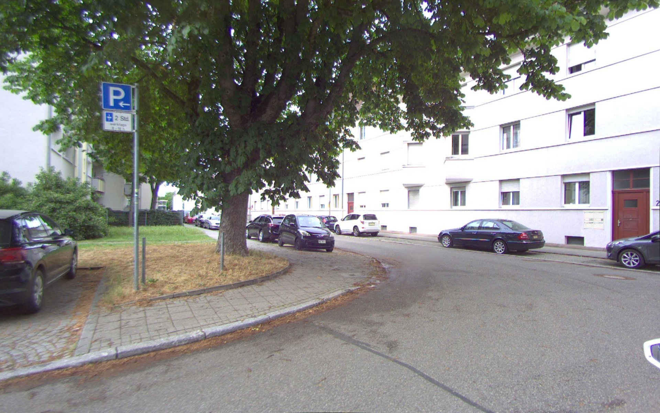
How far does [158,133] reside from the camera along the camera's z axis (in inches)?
446

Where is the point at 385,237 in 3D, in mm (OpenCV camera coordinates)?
(3242, 1681, 20903)

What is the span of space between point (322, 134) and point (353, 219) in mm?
13855

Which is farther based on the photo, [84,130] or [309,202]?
[309,202]

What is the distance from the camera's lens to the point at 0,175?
15018 millimetres

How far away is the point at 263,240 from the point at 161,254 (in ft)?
26.7

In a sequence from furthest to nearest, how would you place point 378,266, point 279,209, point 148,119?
point 279,209
point 148,119
point 378,266

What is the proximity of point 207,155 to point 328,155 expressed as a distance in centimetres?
504

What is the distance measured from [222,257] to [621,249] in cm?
1222

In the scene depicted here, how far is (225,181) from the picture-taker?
8282mm

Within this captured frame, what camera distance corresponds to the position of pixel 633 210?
45.9 ft

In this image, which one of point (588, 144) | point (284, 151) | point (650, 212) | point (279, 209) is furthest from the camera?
point (279, 209)

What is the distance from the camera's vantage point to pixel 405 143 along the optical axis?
2438 centimetres

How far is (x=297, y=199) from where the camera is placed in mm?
42631

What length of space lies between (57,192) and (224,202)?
11614mm

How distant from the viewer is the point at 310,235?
13.7 m

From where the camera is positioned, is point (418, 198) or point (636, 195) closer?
point (636, 195)

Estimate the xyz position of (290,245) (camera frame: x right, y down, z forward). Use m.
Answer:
(-1.85, 1.54, 15.02)

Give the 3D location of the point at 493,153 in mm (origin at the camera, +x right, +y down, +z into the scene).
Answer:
(9156, -3043, 19256)

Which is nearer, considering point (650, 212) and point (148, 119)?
point (148, 119)

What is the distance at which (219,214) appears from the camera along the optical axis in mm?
8657

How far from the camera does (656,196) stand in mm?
13226

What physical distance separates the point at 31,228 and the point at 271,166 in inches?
165
